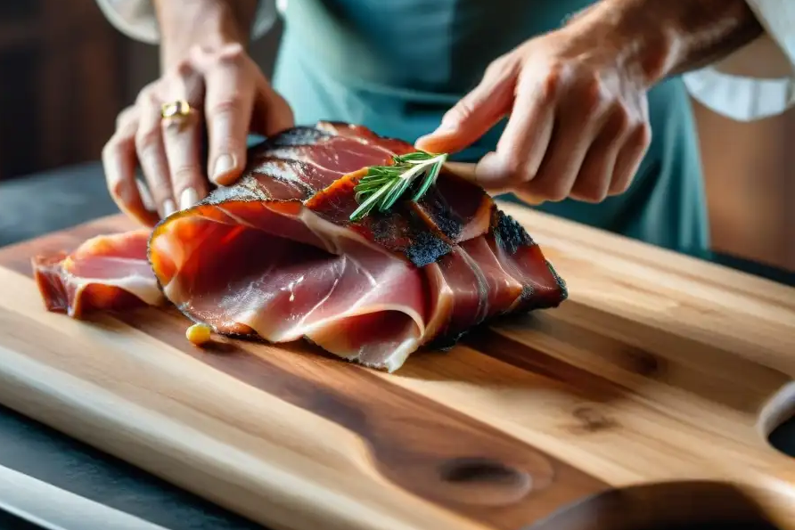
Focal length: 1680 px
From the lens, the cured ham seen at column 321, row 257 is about 114.4 cm away.
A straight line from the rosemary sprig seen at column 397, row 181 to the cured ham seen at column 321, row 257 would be 8.5 cm long.
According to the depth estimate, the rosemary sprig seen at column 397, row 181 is 109.8 cm from the camera.
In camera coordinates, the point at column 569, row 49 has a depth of 116.3 cm.
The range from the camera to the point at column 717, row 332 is 115.6 cm.
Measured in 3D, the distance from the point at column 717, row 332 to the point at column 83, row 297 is 43.4 cm.
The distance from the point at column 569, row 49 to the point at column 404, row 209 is 17.0 cm.
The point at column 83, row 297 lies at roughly 113.0 cm from the camera.
